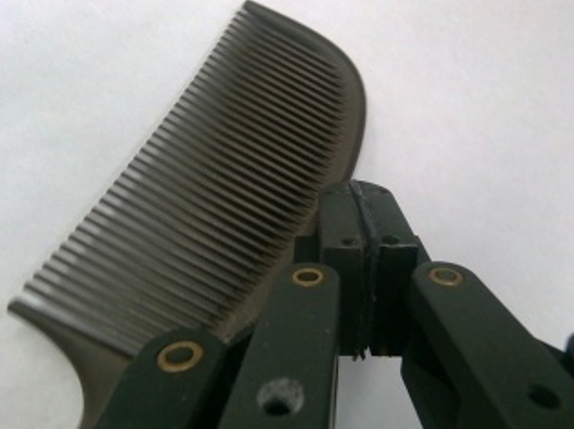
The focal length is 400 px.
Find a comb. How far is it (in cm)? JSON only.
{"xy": [174, 252], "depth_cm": 9.2}
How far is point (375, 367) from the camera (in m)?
0.105
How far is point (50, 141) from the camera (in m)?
0.103
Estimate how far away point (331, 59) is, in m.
0.128
